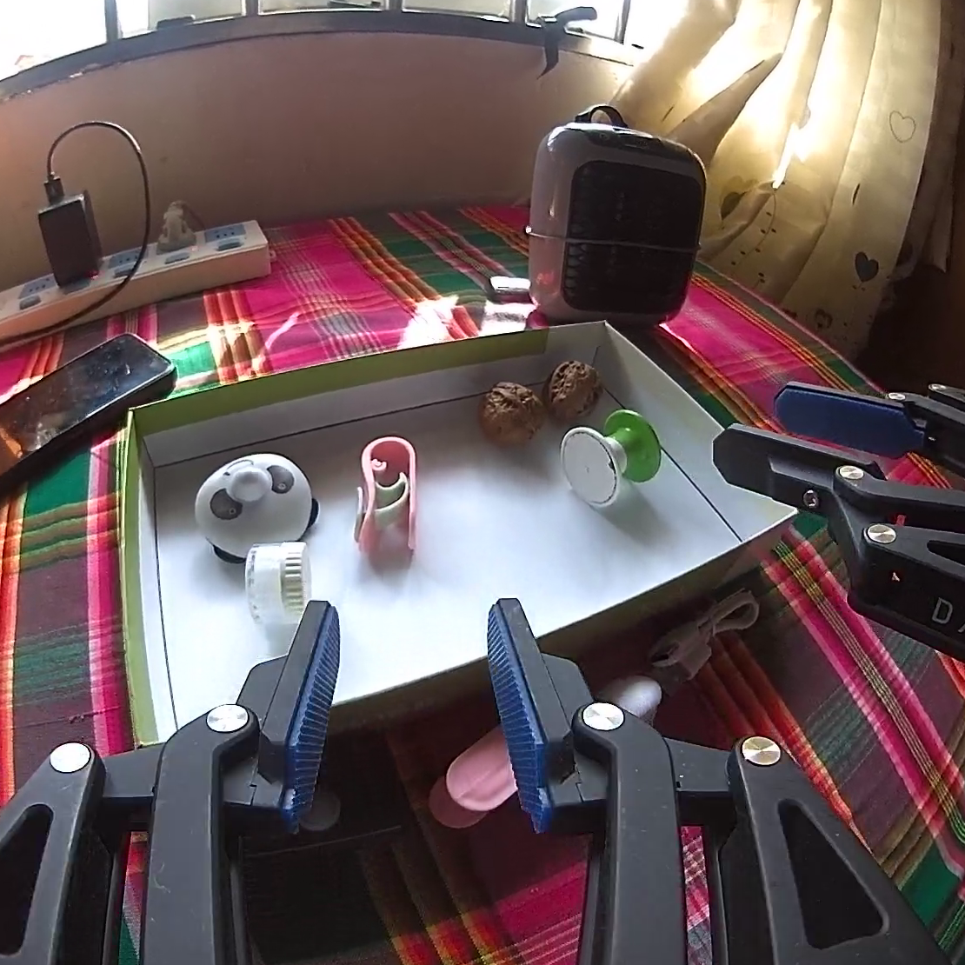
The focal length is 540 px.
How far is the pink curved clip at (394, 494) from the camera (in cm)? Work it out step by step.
True span ≈ 2.1 cm
Opposite edges: (359, 493), (415, 495)
Span in the image = √((415 − 359)² + (495 − 493)²) = 56 px
Distance = focal length × true span / span in the image = 540 × 2.1 / 56 = 20.2 cm
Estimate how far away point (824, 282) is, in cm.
63.6
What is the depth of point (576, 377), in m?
0.240
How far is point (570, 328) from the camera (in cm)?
26.1
